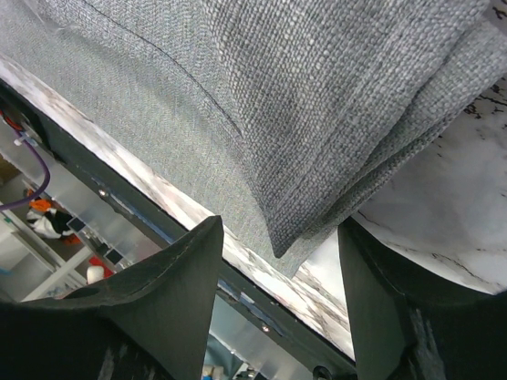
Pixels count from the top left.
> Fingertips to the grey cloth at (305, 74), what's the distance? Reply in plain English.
Distance from the claw tips to the grey cloth at (305, 74) is estimated at 0.076 m.
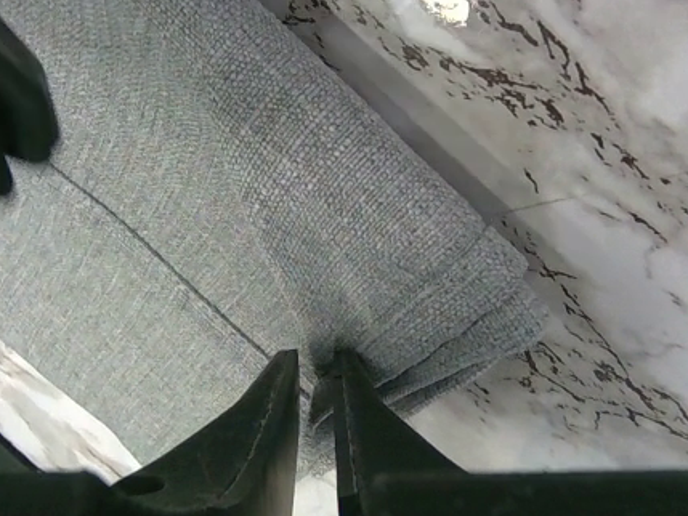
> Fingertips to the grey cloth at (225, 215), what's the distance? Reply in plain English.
Distance from the claw tips to the grey cloth at (225, 215) is estimated at 0.041 m.
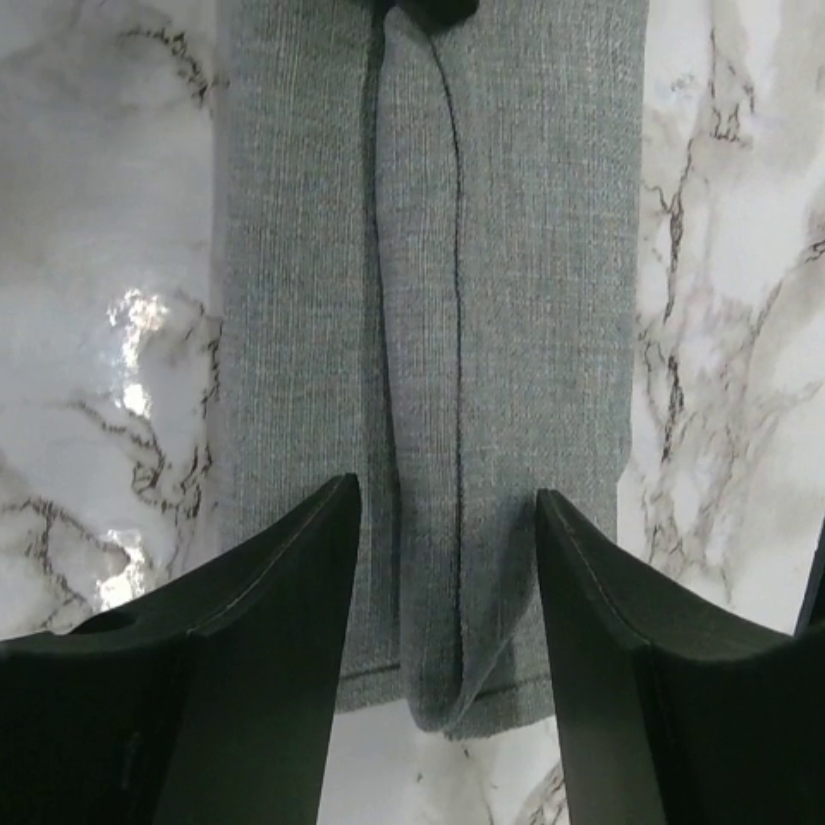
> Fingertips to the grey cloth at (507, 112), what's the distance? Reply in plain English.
Distance from the claw tips to the grey cloth at (507, 112) is estimated at 0.086 m.
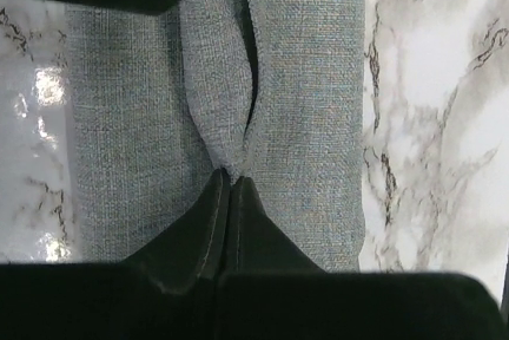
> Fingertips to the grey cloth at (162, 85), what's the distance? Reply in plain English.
Distance from the claw tips to the grey cloth at (162, 85) is estimated at 0.040 m.
